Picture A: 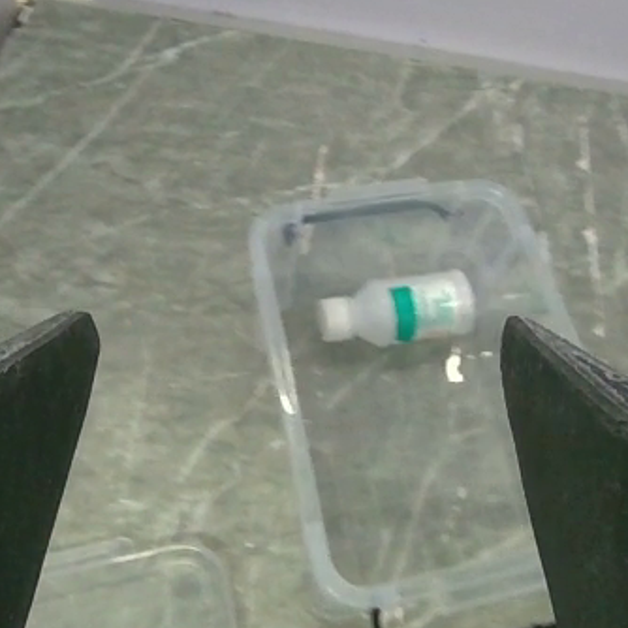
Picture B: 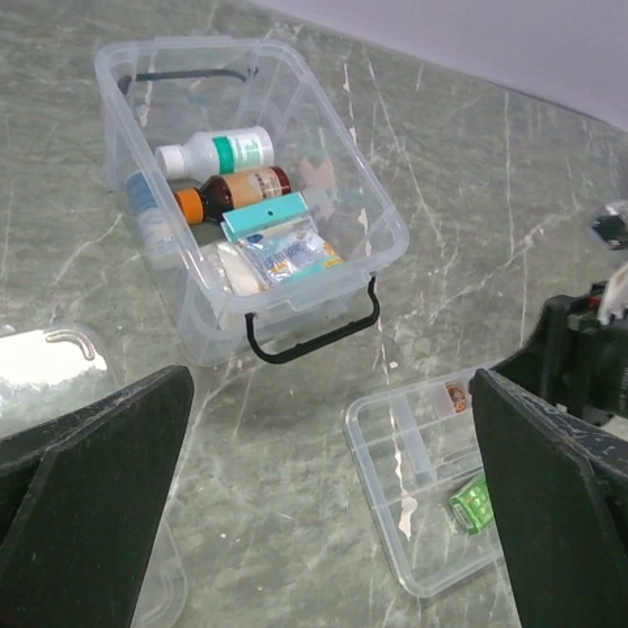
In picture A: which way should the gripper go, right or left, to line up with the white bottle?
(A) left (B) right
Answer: (B) right
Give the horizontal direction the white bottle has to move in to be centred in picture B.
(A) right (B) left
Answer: (A) right
